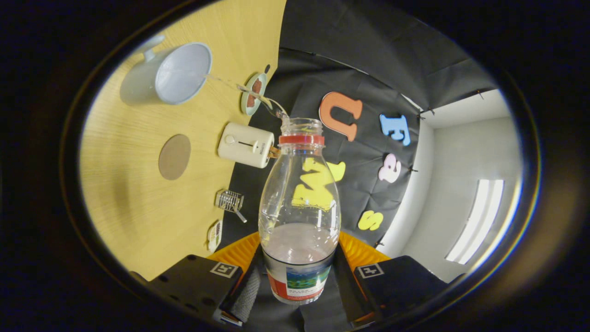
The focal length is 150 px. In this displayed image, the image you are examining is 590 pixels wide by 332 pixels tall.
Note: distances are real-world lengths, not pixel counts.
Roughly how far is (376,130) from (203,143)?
1.061 meters

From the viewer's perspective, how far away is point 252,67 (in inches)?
14.56

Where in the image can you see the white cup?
(178, 74)

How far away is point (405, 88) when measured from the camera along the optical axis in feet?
2.712

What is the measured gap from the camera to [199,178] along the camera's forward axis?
1.135 feet

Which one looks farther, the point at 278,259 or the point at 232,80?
the point at 232,80

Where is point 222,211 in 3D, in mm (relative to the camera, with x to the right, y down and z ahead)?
(-369, 225, 645)

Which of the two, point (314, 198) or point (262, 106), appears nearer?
point (314, 198)

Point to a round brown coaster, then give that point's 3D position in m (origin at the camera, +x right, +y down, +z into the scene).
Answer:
(174, 157), at (-0.234, -0.031, 0.213)

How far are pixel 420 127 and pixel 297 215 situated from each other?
5.799 ft

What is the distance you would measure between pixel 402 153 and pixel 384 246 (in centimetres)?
111.7

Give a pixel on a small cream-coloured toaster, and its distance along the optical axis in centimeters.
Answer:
(245,145), 41.2 centimeters

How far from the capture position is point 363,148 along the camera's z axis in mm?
950

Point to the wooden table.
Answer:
[129, 203]

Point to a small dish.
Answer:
[253, 93]

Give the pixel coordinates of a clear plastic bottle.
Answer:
(298,216)

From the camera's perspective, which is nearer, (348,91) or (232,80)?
(232,80)

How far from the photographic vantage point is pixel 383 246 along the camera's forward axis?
1.246 m

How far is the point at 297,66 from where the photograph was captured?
0.734m

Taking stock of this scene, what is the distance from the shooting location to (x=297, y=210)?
8.7 centimetres

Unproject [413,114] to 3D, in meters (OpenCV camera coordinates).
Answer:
(1.120, -0.642, 1.048)

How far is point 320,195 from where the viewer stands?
0.089 meters

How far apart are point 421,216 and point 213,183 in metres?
2.144
